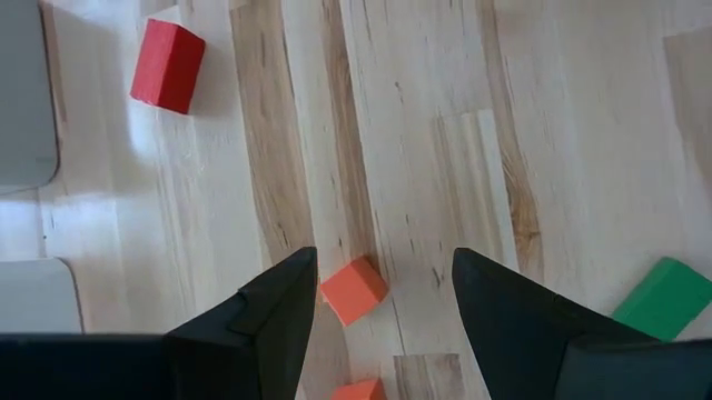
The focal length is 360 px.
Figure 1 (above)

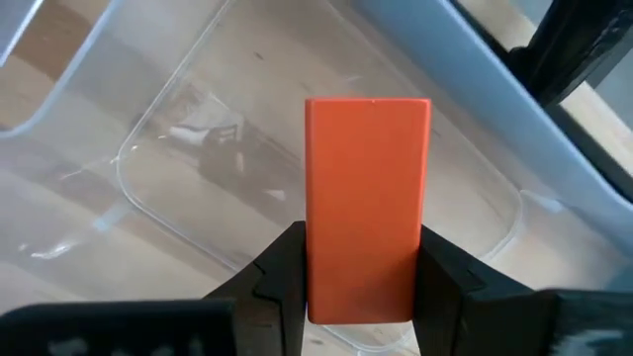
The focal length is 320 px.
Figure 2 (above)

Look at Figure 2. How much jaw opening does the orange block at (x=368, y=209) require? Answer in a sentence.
To fit around the orange block at (x=368, y=209), the fingers should spread 1.1 in.
